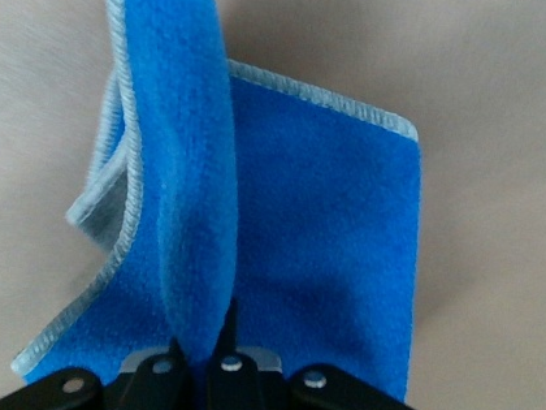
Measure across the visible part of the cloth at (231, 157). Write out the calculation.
True span ≈ 11.8 cm
Edges: (100, 129), (418, 197)
Span in the image = √((418 − 100)² + (197 − 129)²) = 325 px
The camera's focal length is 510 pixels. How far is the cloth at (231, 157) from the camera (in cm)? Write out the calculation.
Distance from the camera = focal length × true span ÷ span in the image = 510 × 11.8 ÷ 325 = 18.5 cm
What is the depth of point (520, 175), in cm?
18.0
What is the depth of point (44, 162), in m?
0.200
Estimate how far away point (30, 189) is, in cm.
20.7
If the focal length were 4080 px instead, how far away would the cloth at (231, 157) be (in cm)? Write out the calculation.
Distance from the camera = focal length × true span ÷ span in the image = 4080 × 11.8 ÷ 325 = 148.1 cm
